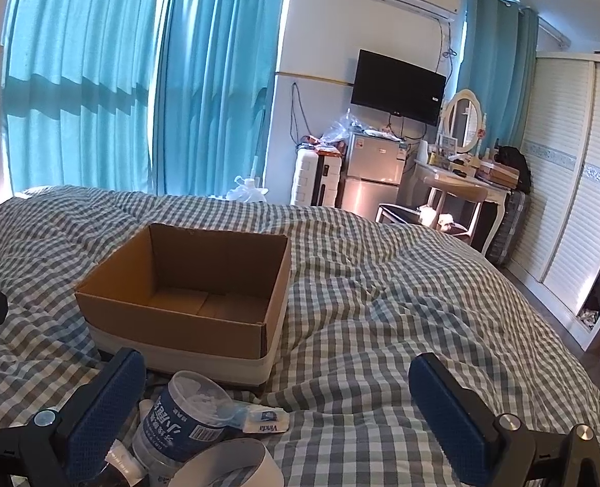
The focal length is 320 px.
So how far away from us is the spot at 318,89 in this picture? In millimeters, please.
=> 2192 millimeters
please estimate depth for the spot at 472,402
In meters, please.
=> 0.070 meters
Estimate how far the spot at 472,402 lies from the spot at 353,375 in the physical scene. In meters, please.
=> 0.251 meters
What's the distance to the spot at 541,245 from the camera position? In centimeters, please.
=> 209.2 centimeters
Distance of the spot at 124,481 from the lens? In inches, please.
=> 6.8 inches
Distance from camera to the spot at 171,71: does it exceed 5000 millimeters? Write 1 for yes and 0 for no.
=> 0
